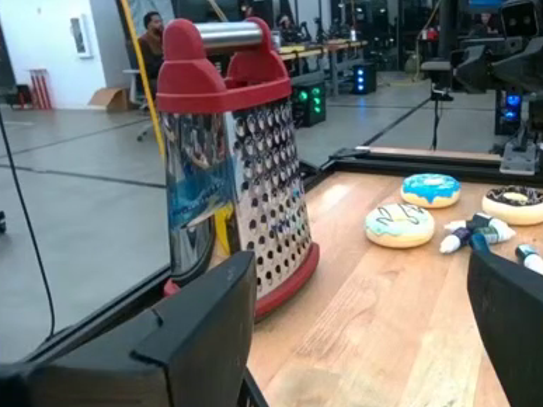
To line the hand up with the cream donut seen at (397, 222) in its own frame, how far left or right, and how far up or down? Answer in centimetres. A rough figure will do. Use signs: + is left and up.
(-8, -17)
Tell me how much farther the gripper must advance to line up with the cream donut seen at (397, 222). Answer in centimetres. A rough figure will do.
39
